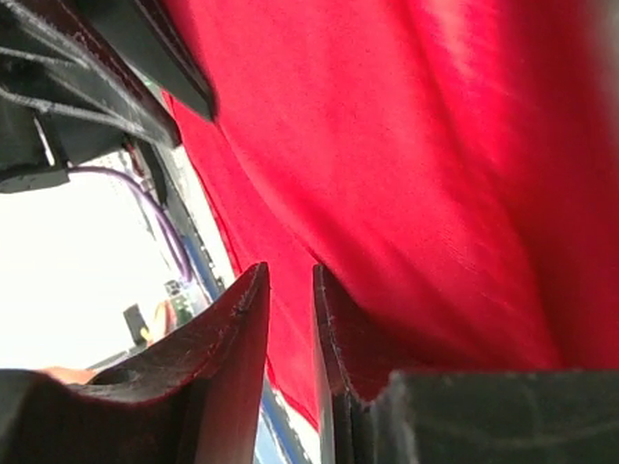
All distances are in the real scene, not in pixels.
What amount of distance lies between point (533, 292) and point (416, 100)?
33 mm

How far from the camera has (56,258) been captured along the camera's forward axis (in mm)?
2649

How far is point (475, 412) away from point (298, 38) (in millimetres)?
92

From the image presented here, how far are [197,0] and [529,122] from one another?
0.384ft

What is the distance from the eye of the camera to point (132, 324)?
2720 millimetres

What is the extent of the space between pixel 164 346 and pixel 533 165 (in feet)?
0.206

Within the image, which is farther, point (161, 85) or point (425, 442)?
point (161, 85)

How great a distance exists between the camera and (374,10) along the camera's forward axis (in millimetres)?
82

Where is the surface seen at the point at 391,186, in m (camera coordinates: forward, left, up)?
(0.099, -0.015, 0.008)

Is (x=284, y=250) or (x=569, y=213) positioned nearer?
(x=569, y=213)

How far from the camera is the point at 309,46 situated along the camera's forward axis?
4.16 inches

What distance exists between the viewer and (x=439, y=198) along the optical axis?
86 mm

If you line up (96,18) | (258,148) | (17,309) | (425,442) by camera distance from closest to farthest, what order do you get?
(425,442) → (258,148) → (96,18) → (17,309)

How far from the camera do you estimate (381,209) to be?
0.106 metres

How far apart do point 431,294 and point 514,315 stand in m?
0.022

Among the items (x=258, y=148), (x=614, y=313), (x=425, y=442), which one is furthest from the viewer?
(x=258, y=148)

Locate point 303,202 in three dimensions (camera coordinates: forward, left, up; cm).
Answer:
(14.3, 0.1, 0.8)

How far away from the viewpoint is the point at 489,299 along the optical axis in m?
0.085

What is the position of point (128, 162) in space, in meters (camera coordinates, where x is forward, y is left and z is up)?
(0.530, 0.178, 0.068)

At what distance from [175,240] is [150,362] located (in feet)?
1.468

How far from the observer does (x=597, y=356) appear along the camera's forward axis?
6.8cm

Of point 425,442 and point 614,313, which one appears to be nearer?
point 425,442

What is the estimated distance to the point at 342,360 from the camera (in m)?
0.085
